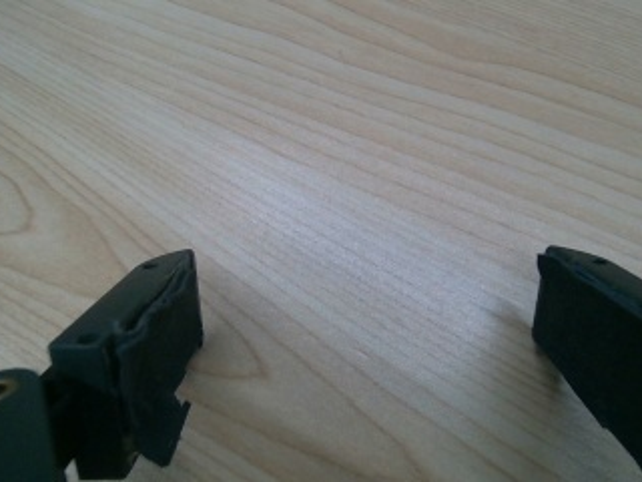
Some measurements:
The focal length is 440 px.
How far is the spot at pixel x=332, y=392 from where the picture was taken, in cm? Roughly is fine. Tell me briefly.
Looks like 10 centimeters.
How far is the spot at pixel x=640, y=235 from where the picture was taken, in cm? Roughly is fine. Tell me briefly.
Looks like 11 centimeters.
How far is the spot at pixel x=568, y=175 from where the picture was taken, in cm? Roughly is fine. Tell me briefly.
Looks like 12 centimeters.
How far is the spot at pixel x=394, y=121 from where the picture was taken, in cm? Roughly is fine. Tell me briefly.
Looks like 13 centimeters.
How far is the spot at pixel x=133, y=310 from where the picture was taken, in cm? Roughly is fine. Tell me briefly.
Looks like 7 centimeters.
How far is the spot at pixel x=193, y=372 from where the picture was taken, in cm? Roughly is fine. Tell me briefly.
Looks like 10 centimeters.
